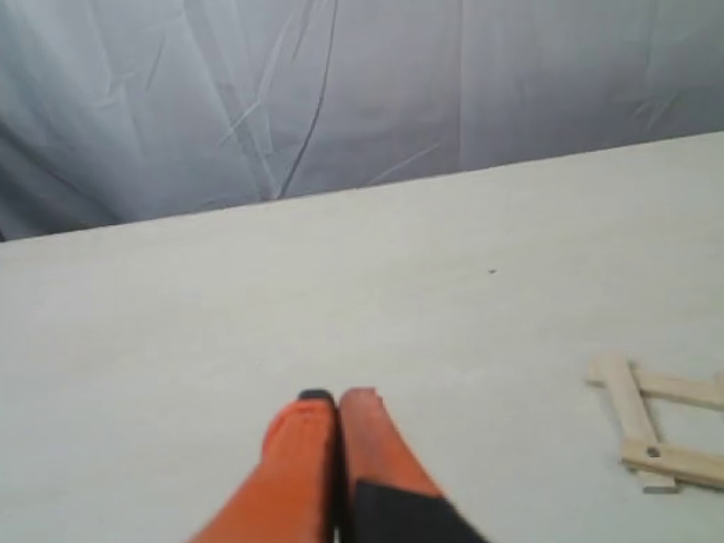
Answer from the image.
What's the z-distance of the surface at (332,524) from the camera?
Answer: 10 cm
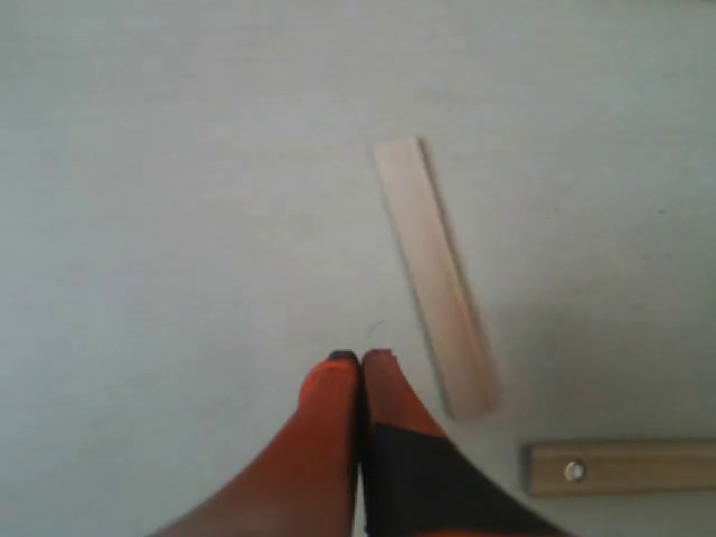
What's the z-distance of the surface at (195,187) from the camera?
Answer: 20 cm
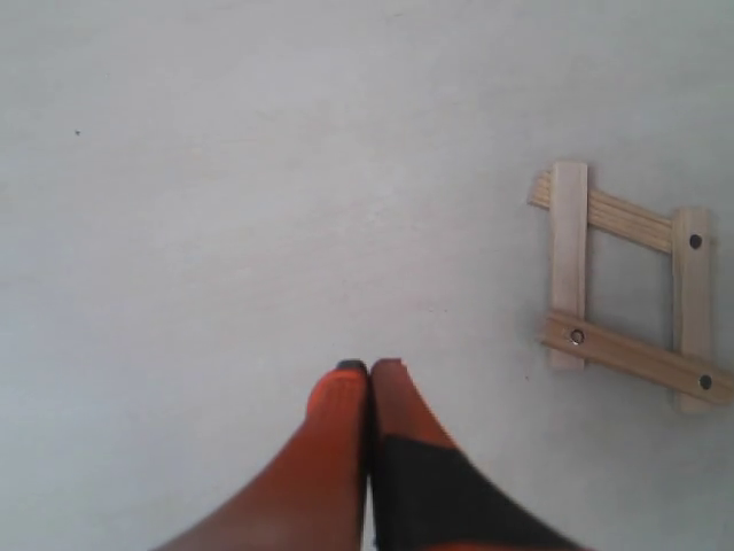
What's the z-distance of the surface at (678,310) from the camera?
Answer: 31 cm
